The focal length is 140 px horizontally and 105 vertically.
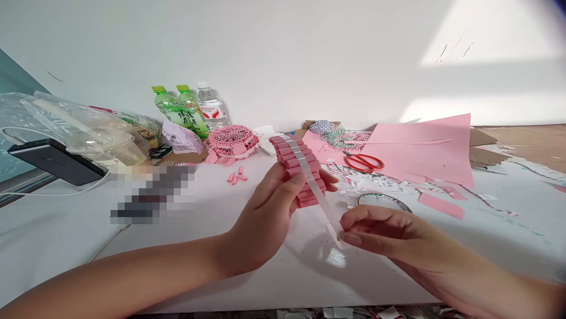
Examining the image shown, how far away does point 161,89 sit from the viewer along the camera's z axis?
40.2 cm

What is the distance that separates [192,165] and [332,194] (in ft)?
1.192

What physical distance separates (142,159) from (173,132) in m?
0.110

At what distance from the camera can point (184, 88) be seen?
0.397 m

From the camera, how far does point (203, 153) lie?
42.8 centimetres

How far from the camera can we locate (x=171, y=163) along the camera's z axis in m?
0.392

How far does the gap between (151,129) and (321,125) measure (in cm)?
52.0

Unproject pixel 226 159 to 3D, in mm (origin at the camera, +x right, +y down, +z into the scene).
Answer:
(-140, -8, 380)

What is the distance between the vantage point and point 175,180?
317mm

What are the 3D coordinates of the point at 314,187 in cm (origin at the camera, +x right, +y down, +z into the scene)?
(3.4, 3.3, 13.4)

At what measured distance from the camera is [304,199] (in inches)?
5.71

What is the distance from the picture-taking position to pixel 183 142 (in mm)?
371

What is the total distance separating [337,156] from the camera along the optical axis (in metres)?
0.386

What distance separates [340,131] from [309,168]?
0.420 meters

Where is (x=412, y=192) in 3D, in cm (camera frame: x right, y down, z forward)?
(26.7, 8.1, 28.0)

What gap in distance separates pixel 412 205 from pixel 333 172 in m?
0.155

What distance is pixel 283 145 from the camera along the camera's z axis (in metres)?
0.145
